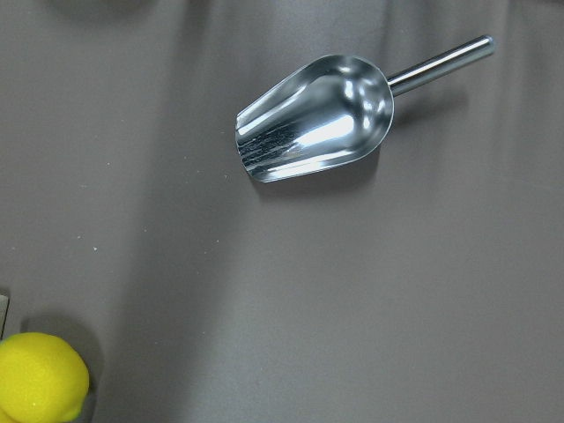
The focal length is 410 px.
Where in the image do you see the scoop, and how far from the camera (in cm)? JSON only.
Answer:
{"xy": [317, 119], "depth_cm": 36.9}

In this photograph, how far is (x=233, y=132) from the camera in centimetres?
39.9

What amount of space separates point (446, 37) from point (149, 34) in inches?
11.61

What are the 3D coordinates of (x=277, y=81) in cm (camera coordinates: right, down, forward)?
(-0.6, -12.7, 40.2)

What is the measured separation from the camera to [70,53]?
407 millimetres

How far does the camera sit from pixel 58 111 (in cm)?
40.2

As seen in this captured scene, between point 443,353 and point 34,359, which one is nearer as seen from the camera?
point 34,359

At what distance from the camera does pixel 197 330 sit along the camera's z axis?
0.385m

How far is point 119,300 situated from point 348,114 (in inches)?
10.89

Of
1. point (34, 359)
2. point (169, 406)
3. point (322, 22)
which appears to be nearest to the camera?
point (34, 359)

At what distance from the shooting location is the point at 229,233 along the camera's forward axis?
39.1cm

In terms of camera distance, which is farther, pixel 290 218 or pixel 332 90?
pixel 290 218

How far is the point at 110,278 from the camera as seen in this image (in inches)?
15.35

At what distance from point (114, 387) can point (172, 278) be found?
0.377 ft

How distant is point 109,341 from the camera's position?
1.265ft

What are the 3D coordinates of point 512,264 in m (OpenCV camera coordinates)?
(0.217, 0.052, 0.386)

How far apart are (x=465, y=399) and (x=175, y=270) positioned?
0.297 metres

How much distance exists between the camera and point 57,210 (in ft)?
1.297
